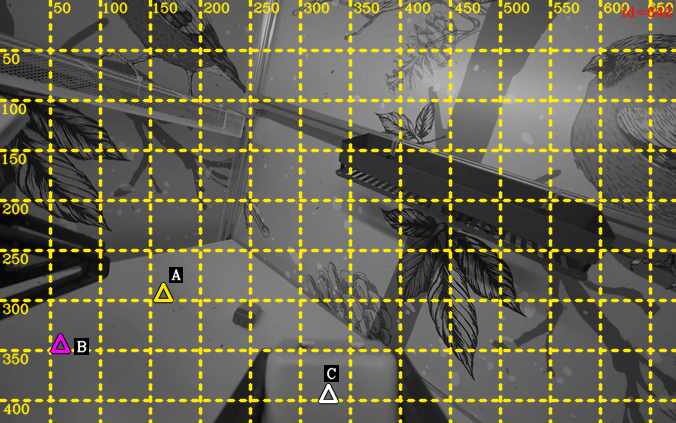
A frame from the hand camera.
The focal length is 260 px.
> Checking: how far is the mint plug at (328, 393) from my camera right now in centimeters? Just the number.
7.3
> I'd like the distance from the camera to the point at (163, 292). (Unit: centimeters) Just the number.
52.7
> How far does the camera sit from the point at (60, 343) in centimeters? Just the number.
37.2
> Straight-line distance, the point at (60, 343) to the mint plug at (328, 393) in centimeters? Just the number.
52.7
